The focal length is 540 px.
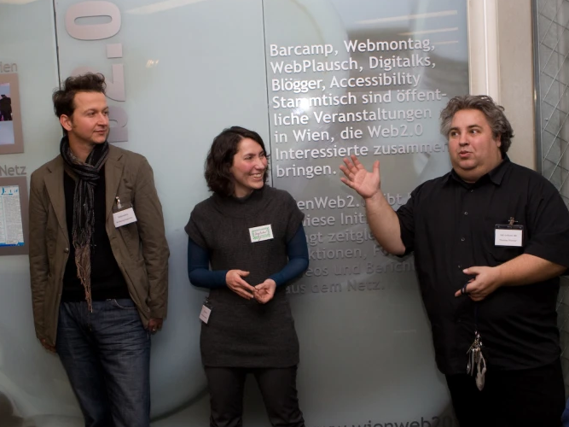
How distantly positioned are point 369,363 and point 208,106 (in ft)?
5.50

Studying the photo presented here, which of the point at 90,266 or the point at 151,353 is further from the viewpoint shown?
the point at 151,353

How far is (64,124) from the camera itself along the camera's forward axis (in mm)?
2588

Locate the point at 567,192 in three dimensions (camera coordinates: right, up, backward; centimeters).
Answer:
(152, 11, -285)

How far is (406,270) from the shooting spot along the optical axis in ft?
9.76

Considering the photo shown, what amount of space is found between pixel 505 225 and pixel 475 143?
36cm

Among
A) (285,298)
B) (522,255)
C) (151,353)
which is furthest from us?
(151,353)

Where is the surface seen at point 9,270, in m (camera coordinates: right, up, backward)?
(-1.53, -0.32, -3.00)

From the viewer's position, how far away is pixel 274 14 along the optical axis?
288 cm

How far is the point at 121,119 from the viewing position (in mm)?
2912

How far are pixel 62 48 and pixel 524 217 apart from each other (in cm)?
247

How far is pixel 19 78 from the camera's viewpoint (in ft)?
9.60

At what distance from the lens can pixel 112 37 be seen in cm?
289

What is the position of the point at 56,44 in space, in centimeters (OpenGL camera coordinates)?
(-123, 91, -290)

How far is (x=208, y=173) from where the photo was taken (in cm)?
252

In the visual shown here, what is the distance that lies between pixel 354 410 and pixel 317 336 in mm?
474

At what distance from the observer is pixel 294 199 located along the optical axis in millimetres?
2907

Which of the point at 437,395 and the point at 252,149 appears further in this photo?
the point at 437,395

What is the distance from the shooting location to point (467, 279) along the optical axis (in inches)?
87.4

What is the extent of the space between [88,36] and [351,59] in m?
1.42

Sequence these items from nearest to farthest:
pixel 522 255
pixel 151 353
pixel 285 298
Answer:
pixel 522 255
pixel 285 298
pixel 151 353

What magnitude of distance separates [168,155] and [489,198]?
1.67 metres

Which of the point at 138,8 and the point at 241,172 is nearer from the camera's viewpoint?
the point at 241,172
